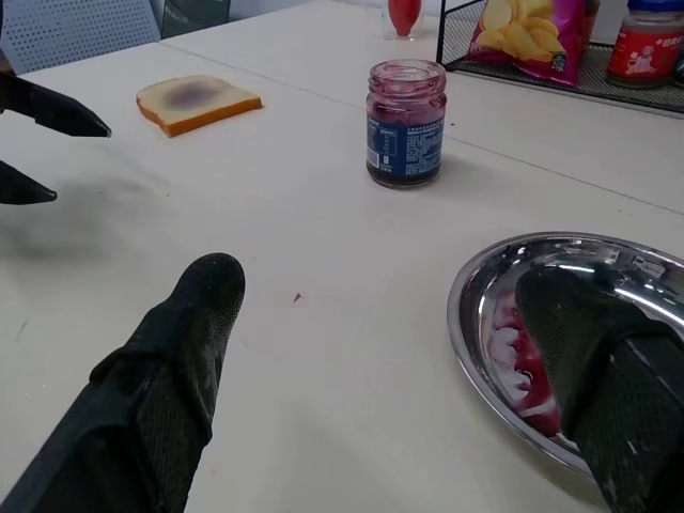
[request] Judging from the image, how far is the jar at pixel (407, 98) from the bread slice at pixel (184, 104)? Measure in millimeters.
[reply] Best guess: 278 millimeters.
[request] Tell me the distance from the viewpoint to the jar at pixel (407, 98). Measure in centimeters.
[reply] The camera is 27.5 centimeters from the jar at pixel (407, 98).
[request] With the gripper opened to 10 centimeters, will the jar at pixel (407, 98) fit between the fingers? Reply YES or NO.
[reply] YES
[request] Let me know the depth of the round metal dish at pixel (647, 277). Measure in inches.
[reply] Looks like 8.4 inches.
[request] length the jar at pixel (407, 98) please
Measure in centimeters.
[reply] My estimate is 9.0 centimeters.
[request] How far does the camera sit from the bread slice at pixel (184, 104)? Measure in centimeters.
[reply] 44.8 centimeters, roughly.
